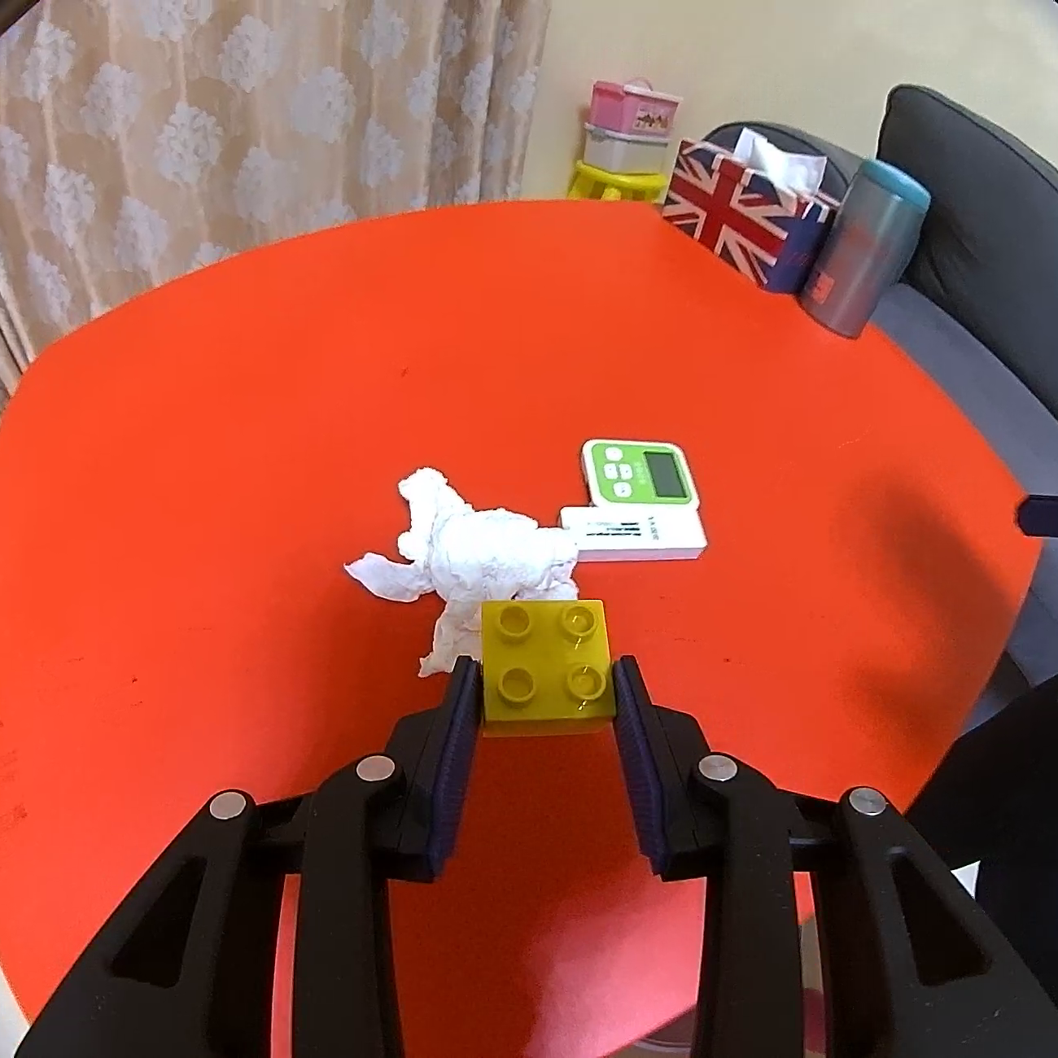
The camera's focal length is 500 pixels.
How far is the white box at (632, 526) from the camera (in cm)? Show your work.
Actual size ≈ 2.3 cm
Opposite edges: (632, 504), (633, 560)
Apparent size = √((633 − 632)² + (560 − 504)²) = 56 px
Distance from the camera = focal length × actual size ÷ apparent size = 500 × 2.3 ÷ 56 = 20.5 cm
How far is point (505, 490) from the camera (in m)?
0.204
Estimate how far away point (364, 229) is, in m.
0.336
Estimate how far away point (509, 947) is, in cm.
11.4
